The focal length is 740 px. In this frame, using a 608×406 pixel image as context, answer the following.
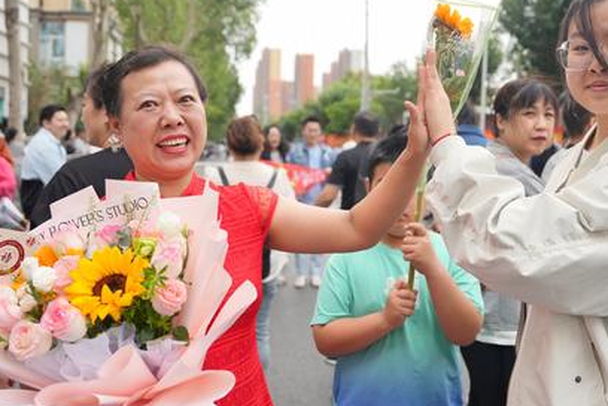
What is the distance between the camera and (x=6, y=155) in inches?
339

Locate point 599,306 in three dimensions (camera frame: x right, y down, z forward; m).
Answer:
(0.66, 0.23, 1.61)

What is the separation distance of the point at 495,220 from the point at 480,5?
621 mm

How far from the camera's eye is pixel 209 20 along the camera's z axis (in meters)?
36.5

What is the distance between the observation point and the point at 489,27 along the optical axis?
6.57 ft

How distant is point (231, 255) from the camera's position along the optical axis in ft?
6.60

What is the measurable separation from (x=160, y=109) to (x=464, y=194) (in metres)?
0.85

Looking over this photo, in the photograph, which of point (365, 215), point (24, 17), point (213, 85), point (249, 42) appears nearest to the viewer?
point (365, 215)

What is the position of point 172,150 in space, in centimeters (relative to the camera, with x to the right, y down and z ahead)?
(-36, -14, 204)

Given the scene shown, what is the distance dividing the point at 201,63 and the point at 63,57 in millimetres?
14272

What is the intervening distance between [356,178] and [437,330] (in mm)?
4616

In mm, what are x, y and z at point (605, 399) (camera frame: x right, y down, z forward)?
(680, 442, 1633)

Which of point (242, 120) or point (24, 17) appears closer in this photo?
point (242, 120)

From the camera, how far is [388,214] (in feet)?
6.86

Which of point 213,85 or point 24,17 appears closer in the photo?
point 24,17

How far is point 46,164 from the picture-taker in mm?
6453

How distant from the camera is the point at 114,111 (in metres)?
2.20

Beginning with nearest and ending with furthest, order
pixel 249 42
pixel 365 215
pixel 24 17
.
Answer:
1. pixel 365 215
2. pixel 24 17
3. pixel 249 42

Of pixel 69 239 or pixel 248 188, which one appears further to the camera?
pixel 248 188

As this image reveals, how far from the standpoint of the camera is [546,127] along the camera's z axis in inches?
139

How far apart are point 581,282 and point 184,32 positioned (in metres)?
38.4

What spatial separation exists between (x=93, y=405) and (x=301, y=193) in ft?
27.2

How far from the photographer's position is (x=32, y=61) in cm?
3465
